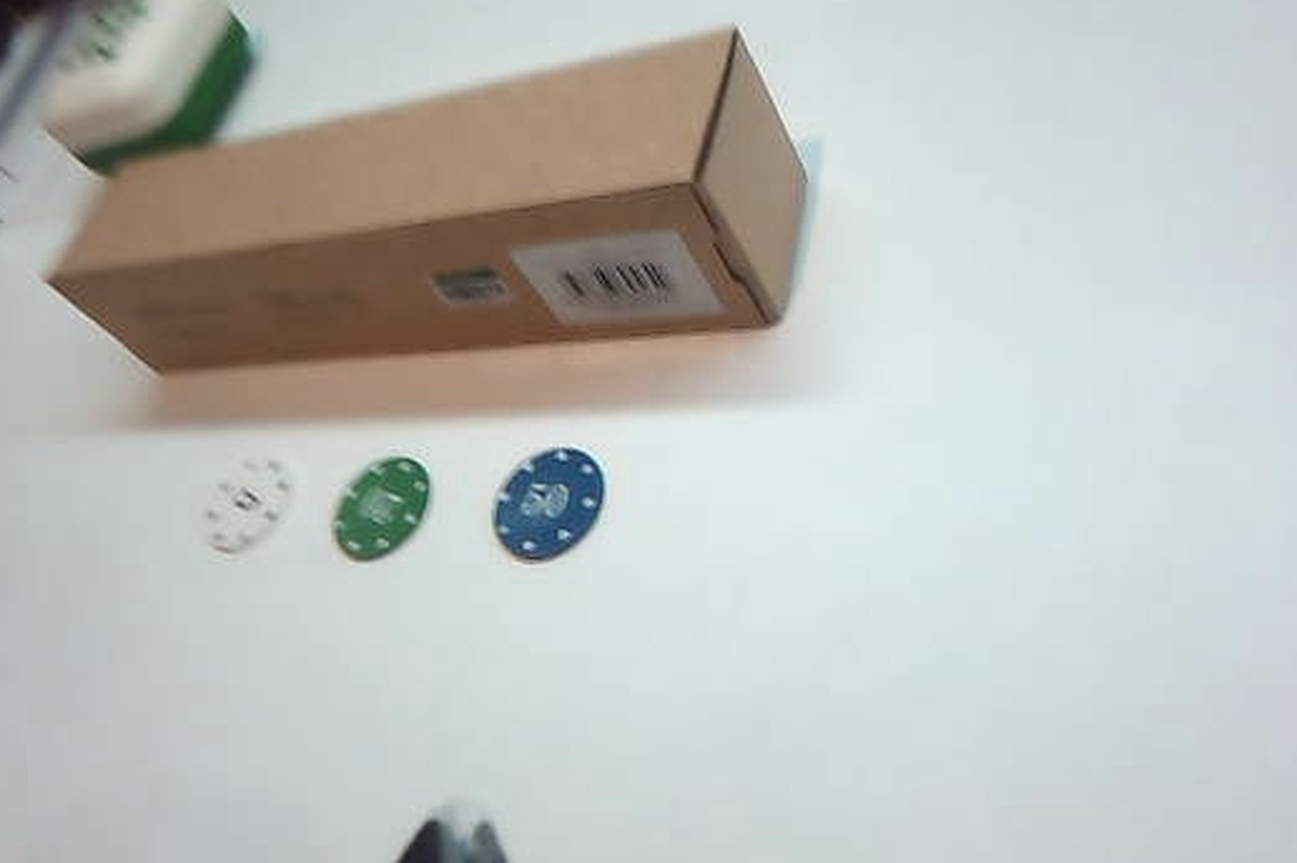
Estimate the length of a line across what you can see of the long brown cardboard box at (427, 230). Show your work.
Physical size ≈ 8.8 cm
Edges: (400, 107), (454, 347)
Size in pixels = √((454 - 400)² + (347 - 107)²) = 246 px
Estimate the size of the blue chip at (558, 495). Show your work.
Physical size ≈ 3.8 cm
Edges: (507, 547), (594, 460)
Size in pixels = √((594 - 507)² + (547 - 460)²) = 123 px
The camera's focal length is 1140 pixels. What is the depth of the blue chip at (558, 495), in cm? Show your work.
Depth = focal length × physical size / size in pixels = 1140 × 3.8 / 123 = 35.2 cm
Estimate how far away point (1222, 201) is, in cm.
30.8
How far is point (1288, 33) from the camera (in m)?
0.329
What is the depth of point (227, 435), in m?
0.460
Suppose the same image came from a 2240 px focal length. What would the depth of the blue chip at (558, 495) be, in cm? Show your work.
Depth = focal length × physical size / size in pixels = 2240 × 3.8 / 123 = 69.2 cm
